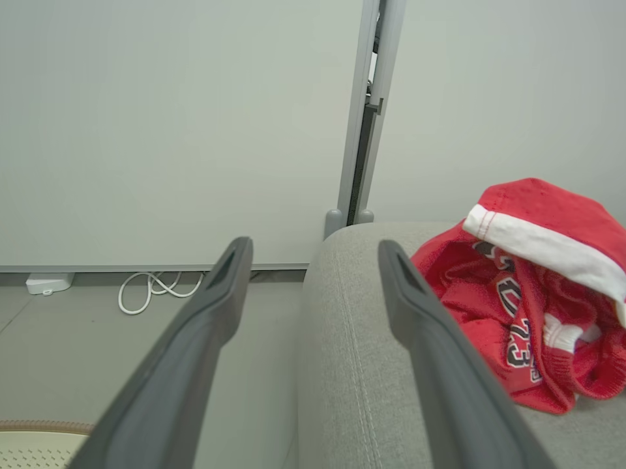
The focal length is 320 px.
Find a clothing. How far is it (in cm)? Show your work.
Location: (565, 326)
Edges: (482, 195), (623, 387)
Size in the image = sqrt((623 - 482)^2 + (387 - 195)^2) = 238 px
Actual size: about 16.8 cm
Distance = focal length * actual size / size in the image = 320 * 16.8 / 238 = 22.6 cm
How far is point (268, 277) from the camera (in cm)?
89.7
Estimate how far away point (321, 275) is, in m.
0.429
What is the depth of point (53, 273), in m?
0.773
